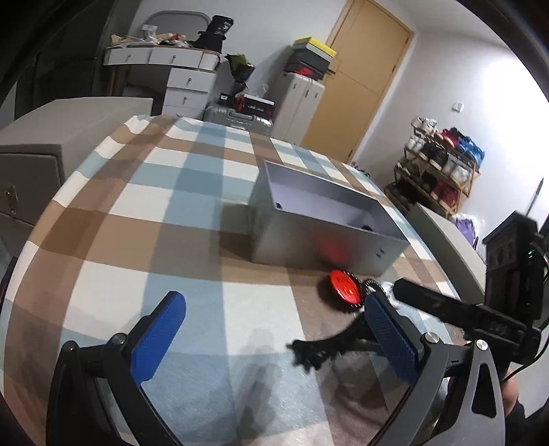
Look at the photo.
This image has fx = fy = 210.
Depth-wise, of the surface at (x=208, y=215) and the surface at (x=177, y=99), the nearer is the surface at (x=208, y=215).
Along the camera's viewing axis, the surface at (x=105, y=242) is fifteen centimetres out.
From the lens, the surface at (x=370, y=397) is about thirteen centimetres away.
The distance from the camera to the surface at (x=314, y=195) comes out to twenty-seven centimetres.
